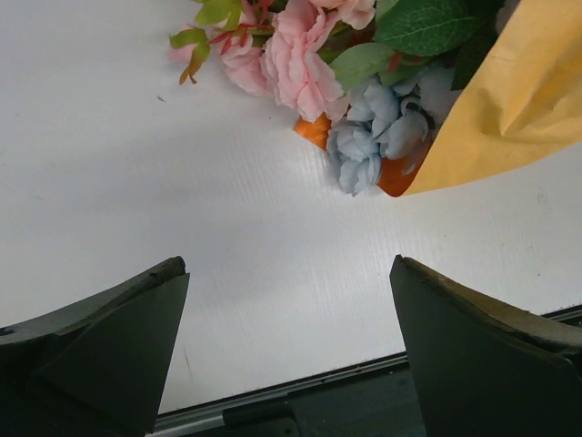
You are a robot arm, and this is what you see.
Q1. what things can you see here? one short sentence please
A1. there's a bouquet of pink and blue flowers with green leaves and yellow-orange wrapping on a white surface, plus two dark gripper fingers.

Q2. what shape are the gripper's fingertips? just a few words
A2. tapered, coming to blunt points

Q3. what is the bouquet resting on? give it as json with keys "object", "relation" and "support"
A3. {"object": "bouquet", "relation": "on", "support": "white surface"}

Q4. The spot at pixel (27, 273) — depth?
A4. 30.5cm.

